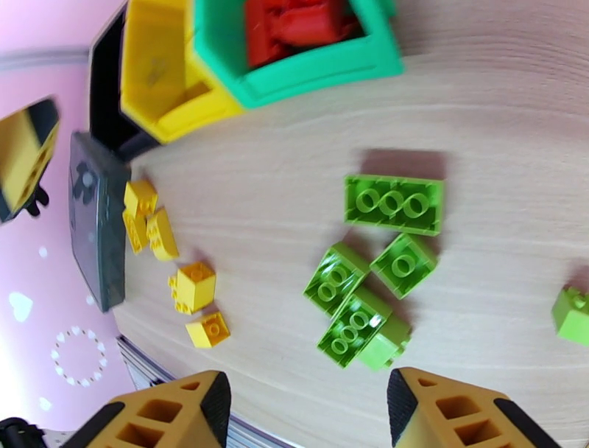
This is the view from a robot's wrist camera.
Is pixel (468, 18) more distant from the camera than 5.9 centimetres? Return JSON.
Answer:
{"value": true}
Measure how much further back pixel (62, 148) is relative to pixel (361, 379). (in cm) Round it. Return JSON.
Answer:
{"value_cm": 26}
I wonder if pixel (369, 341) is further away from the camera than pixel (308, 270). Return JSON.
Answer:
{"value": false}
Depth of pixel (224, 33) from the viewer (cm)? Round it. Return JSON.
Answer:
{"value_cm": 18}
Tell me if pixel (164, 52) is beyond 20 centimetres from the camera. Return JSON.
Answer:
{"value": true}
